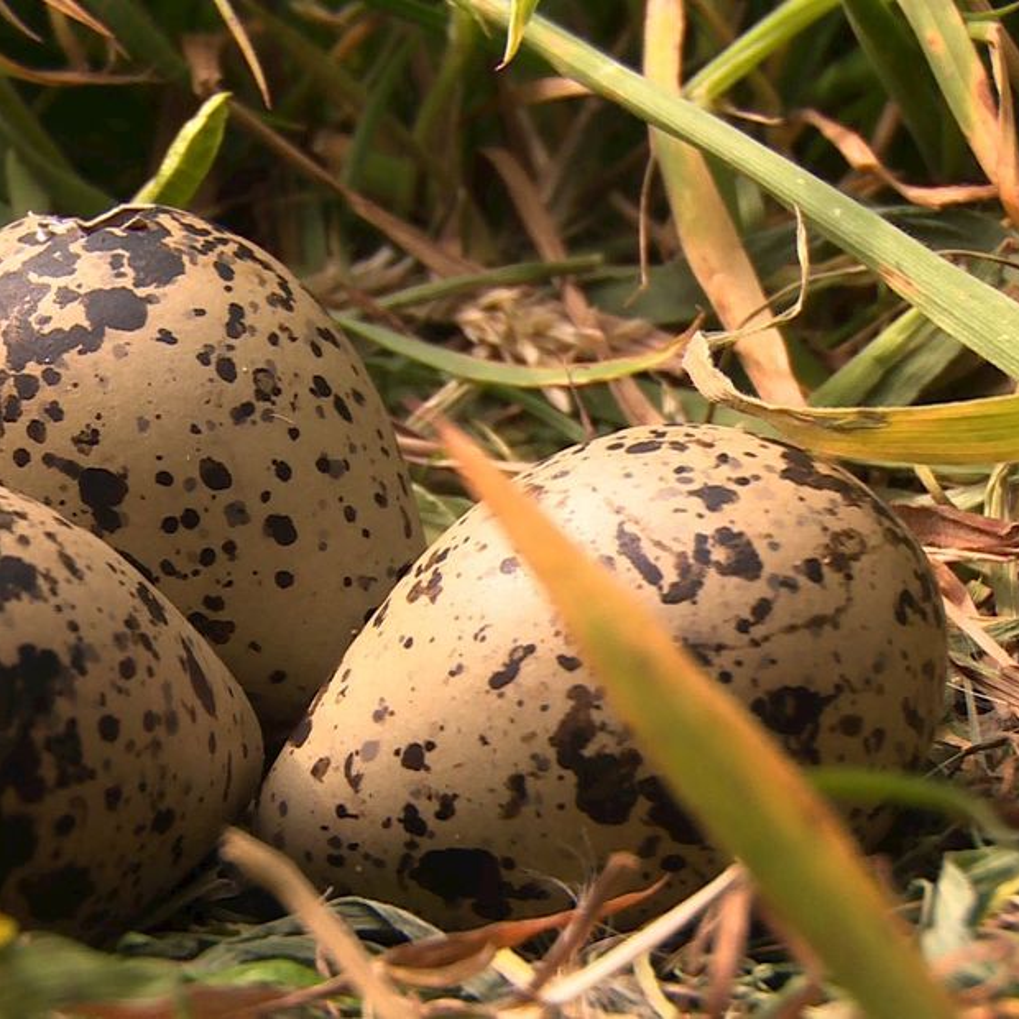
Depth to the yellow-green leaf located at column 719, row 761, please.
=> 0.136 m
Can you tell if the speckled egg located at column 539, row 735 is more than 0.36 m away from the camera? (yes/no)
=> No
Is pixel column 457, row 766 more than 0.09 m from where the picture was taken? (yes/no)
=> Yes
At what distance from the camera does pixel column 538, row 774 appear?
=> 0.175 m
Determine the distance from the speckled egg located at column 539, row 735 to the yellow-green leaf located at column 719, row 761.
=> 0.039 m
Where along the depth axis is pixel column 359, row 845, counting from the camera?
=> 0.183 m
